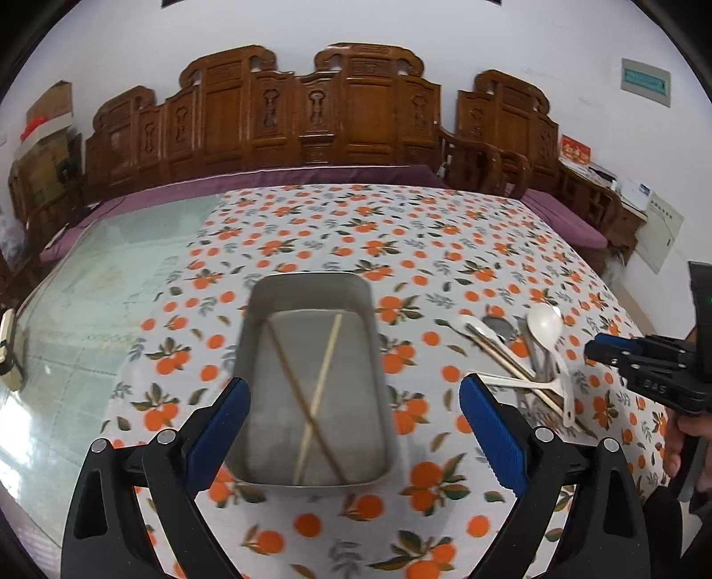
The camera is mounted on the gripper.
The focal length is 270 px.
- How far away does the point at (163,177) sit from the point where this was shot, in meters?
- approx. 1.071 m
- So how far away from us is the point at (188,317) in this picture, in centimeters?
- approx. 30.3 cm
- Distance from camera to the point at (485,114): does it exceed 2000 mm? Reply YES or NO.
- NO
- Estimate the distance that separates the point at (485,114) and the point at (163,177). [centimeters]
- approx. 172.6 cm
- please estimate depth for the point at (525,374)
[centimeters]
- approx. 25.6 cm
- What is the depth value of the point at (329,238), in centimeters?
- approx. 44.5 cm
